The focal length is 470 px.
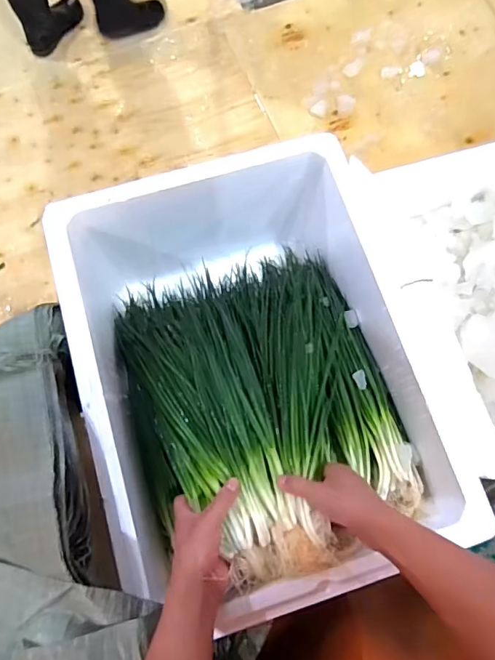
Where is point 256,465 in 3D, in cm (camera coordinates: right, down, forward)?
(1.2, 17.4, 59.7)

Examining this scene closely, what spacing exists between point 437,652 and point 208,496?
1.034 feet

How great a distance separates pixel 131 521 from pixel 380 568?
29.7 centimetres

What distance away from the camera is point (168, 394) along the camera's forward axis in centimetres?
65.9

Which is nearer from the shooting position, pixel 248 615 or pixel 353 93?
pixel 248 615

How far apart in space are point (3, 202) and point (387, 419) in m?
1.405

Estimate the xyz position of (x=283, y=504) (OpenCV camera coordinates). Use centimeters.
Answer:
(4.4, 21.5, 57.2)

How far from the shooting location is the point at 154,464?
68.3 centimetres

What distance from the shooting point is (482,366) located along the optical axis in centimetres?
68.6

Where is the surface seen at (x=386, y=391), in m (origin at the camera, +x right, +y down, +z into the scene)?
(0.212, 0.094, 0.709)

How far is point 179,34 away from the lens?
1700 millimetres

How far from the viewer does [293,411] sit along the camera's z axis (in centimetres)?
62.2

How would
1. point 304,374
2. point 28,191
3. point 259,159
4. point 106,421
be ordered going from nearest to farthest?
point 106,421, point 304,374, point 259,159, point 28,191

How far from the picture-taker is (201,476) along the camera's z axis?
60.3 cm

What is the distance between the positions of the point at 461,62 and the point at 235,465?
1.768 meters

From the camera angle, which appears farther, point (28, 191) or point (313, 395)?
point (28, 191)

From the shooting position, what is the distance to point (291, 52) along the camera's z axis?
169.7 centimetres

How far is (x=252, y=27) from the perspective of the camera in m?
1.729

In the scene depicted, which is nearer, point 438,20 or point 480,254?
point 480,254

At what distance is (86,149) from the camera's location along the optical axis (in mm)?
1583

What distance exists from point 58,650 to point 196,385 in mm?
330

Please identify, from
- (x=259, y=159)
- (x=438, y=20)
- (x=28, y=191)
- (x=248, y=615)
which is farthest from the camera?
(x=438, y=20)

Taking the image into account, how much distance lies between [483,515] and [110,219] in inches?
25.67
